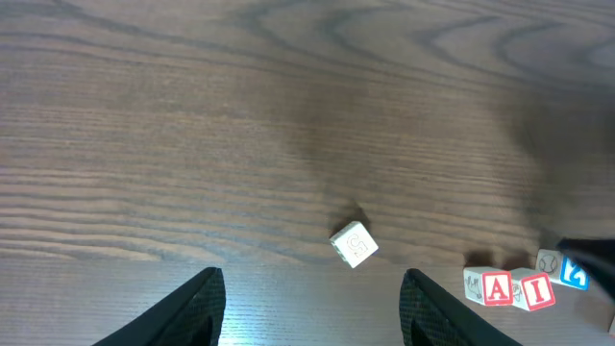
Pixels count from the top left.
Q1. If an object at the centre and the block at (x=487, y=282) were listed from left to right, would the block at (x=487, y=282) be listed before or after the centre object?
A1. after

Q2. To slide the block at (x=487, y=282) away from the plain pale cube at (x=353, y=243), which way do I push it, left or right, from the camera's view?
A2. right

